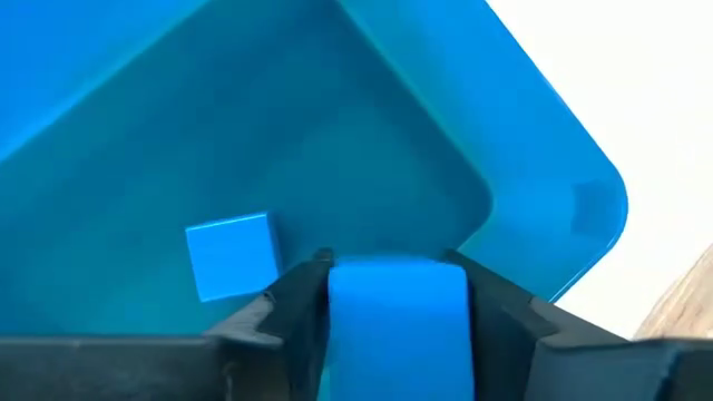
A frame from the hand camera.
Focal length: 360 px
L/R of the small blue block near x=231, y=244 w.r.t. gripper:
left
end effector approach distance the small blue block near x=231, y=244 (inches):
1
